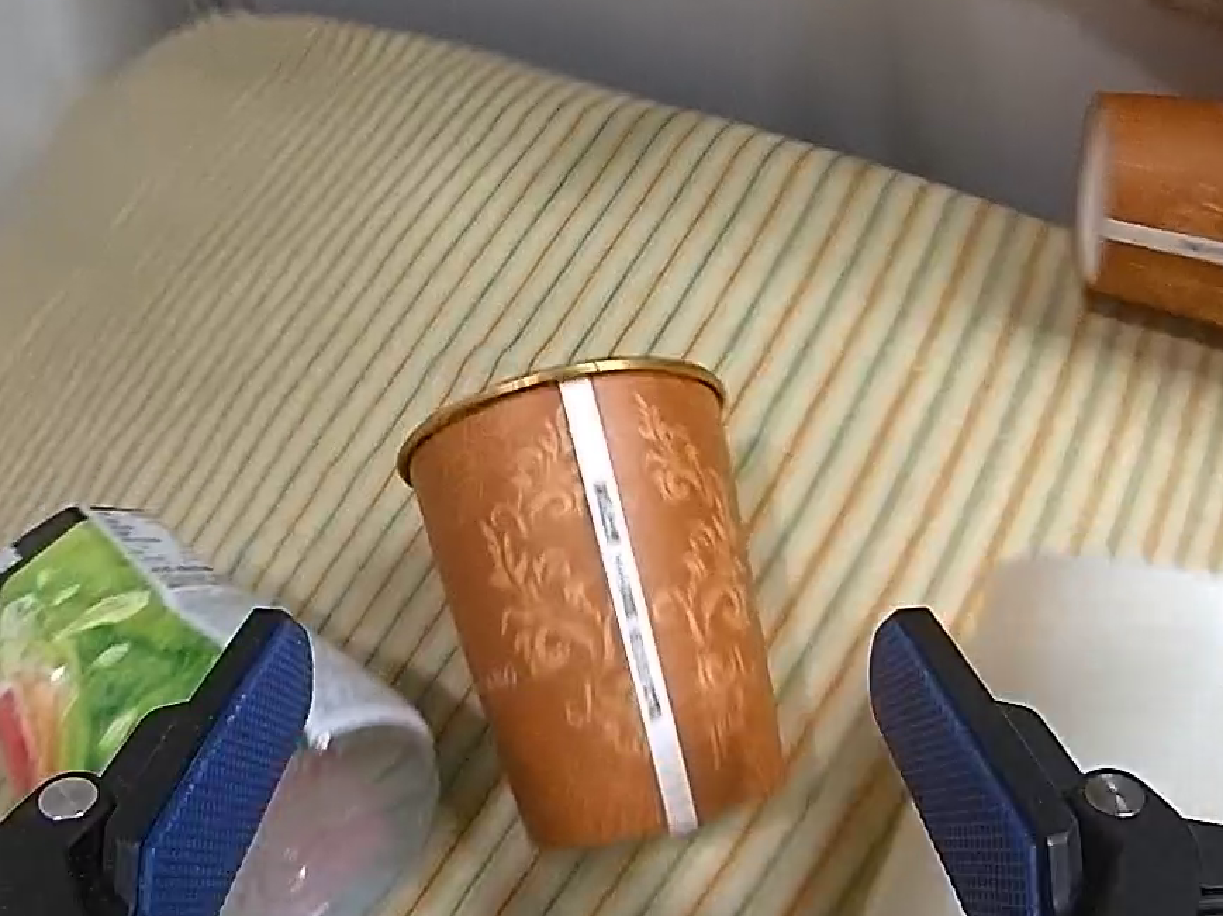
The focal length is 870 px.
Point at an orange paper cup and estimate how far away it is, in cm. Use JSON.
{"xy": [580, 517], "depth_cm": 14.8}
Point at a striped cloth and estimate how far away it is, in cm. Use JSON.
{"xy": [292, 230], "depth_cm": 28.8}
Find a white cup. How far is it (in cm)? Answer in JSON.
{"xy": [1182, 681], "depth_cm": 10.4}
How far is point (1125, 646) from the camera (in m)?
0.112
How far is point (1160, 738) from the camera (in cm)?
10.2
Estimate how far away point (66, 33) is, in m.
0.387
